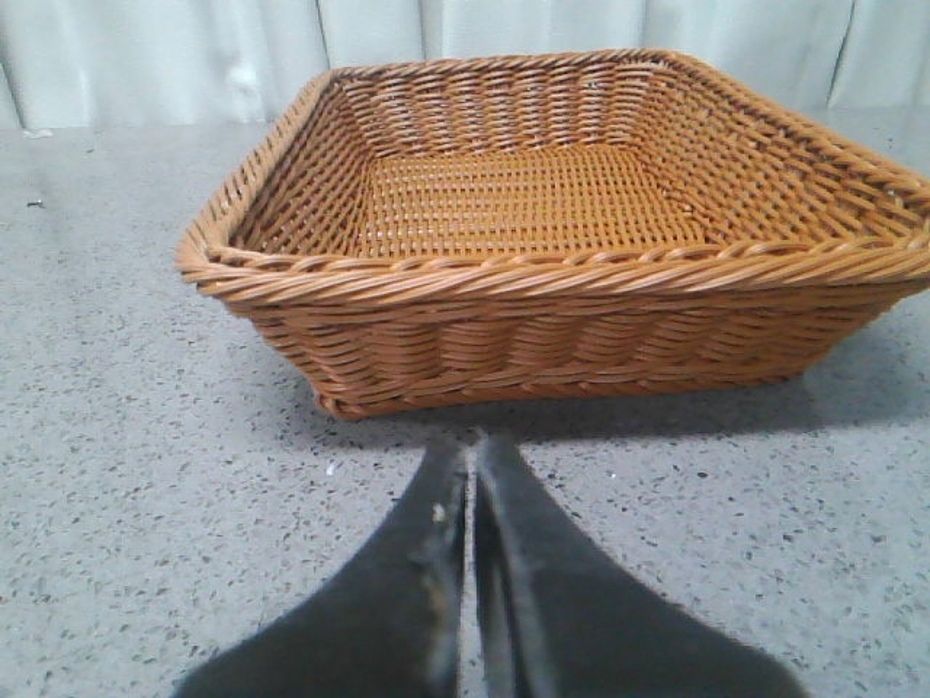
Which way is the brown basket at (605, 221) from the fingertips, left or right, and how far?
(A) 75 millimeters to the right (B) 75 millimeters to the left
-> A
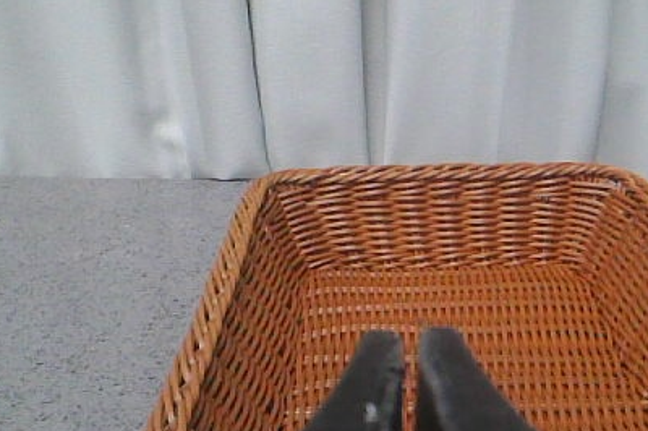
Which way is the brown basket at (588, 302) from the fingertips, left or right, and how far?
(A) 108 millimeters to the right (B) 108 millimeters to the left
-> A
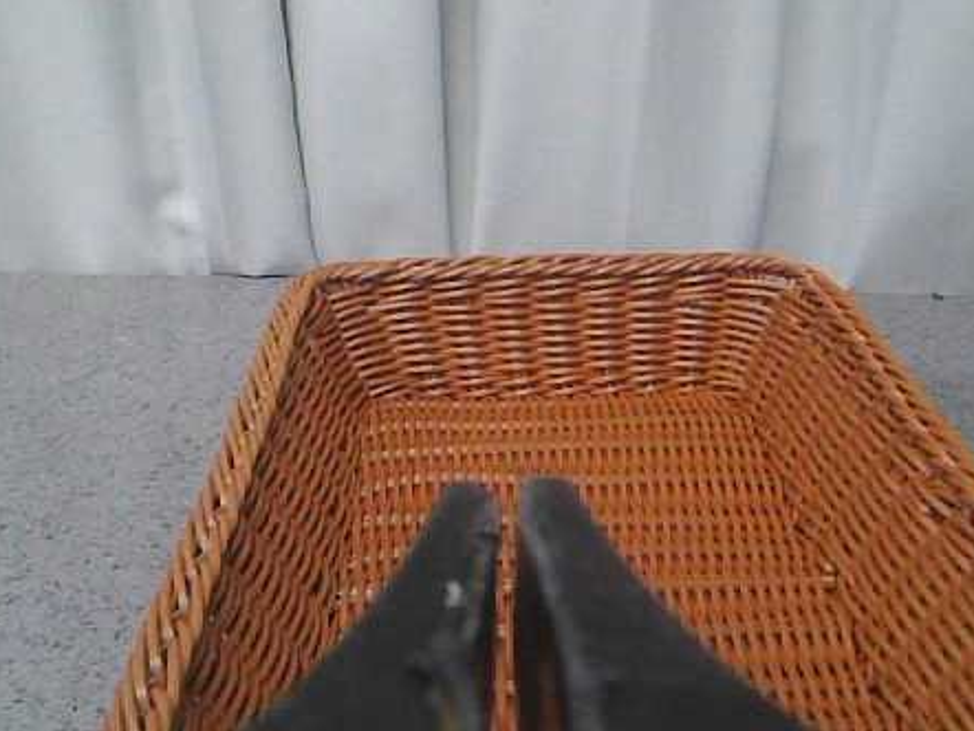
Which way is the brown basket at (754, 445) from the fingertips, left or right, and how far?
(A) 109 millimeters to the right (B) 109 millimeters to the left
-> A
